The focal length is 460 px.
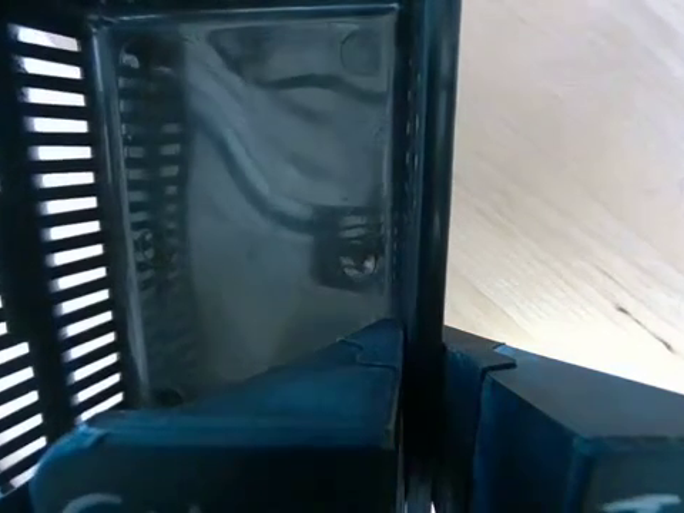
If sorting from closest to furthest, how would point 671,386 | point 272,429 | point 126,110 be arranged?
point 272,429 → point 671,386 → point 126,110

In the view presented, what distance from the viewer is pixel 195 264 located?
0.191 metres

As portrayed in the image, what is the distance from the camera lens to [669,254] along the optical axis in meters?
0.137

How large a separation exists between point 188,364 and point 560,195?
0.161 metres

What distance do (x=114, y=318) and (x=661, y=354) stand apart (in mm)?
205

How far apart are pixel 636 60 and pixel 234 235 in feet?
0.487

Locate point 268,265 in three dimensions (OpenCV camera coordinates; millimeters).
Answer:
(-29, 4, 183)

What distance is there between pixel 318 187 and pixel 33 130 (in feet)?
0.336

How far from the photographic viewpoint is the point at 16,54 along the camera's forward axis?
16.2cm

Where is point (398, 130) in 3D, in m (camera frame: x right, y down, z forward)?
(0.019, -0.043, 0.158)

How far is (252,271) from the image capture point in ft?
0.608

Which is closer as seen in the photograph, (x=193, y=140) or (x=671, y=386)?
(x=671, y=386)

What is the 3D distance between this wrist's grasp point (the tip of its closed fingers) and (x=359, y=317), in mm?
67

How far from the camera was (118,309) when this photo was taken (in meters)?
0.197

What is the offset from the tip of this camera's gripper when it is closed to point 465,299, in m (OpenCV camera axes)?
(0.030, -0.004, 0.057)

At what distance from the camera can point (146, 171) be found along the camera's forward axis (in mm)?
189

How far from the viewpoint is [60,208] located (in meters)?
0.176

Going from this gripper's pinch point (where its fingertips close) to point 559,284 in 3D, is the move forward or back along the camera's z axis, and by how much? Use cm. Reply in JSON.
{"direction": "forward", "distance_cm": 4.3}

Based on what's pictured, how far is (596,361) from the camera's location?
15.1 centimetres

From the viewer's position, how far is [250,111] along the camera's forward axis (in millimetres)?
171

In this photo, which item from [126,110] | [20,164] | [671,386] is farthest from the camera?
[126,110]

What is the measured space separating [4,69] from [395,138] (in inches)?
5.24

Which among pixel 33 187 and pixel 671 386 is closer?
pixel 671 386

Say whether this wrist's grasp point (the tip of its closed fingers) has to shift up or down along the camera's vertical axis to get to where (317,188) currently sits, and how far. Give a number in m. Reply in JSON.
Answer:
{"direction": "up", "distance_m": 0.045}

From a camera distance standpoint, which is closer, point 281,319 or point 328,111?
point 328,111

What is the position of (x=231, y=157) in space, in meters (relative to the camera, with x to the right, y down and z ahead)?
(-0.042, -0.038, 0.177)

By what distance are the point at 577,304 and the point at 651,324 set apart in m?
0.023
